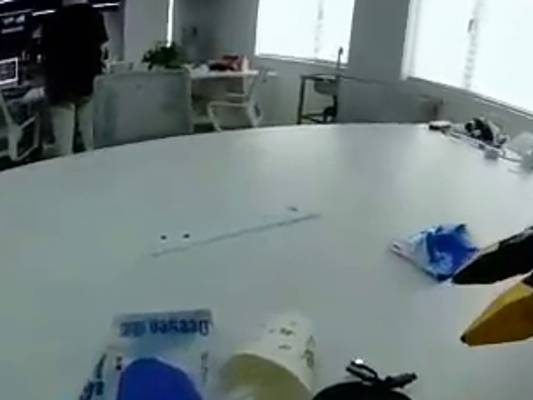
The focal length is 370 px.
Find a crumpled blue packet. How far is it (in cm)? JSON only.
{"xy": [437, 251], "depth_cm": 53.5}
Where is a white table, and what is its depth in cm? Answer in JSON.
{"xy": [41, 278], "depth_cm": 40.5}
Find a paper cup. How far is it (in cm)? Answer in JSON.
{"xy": [272, 360], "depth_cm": 25.4}
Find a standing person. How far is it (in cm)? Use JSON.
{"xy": [71, 58], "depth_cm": 187.7}
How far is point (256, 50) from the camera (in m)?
4.29
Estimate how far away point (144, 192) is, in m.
0.66
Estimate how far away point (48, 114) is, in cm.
209.9
